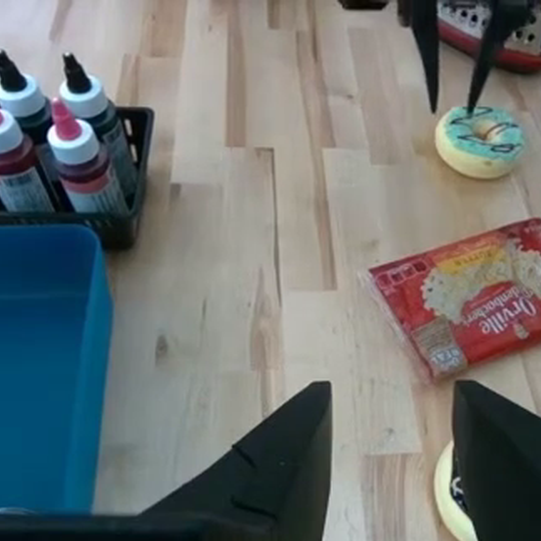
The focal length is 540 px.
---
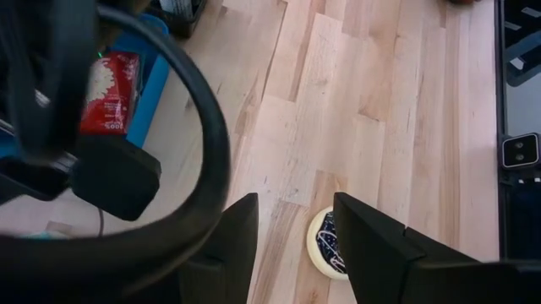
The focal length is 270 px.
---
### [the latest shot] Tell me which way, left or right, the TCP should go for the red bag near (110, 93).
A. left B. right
A

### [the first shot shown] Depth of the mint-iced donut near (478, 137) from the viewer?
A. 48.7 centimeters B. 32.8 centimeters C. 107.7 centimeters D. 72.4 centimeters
A

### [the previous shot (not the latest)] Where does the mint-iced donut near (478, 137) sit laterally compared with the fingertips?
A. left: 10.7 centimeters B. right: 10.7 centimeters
B

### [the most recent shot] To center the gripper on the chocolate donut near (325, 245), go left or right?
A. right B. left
A

